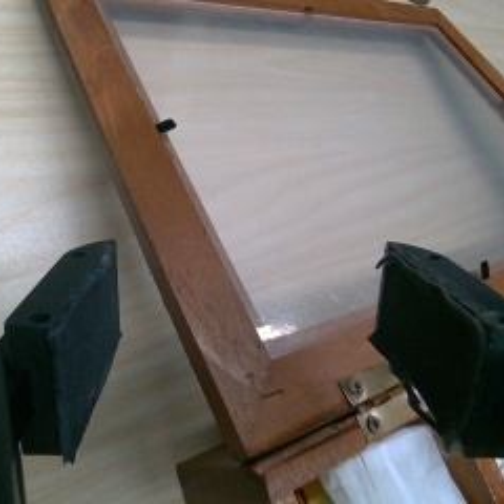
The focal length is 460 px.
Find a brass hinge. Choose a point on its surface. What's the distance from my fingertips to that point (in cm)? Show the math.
Where the fingertips would meet: at (251, 282), depth ≈ 11.4 cm
Brass hinge: at (374, 393), depth ≈ 11.6 cm
Forward = object depth - fingertip depth = 11.6 - 11.4 = 0.2 cm
Right of the fingertips ≈ 3.2 cm
Down from the fingertips ≈ 2.8 cm
Straight-line distance = √(forward² + right² + down²) = √(0.2² + 3.2² + 2.8²) = 4.3 cm
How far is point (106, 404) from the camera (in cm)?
13.6
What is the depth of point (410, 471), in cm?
11.8
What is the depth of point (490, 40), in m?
0.357
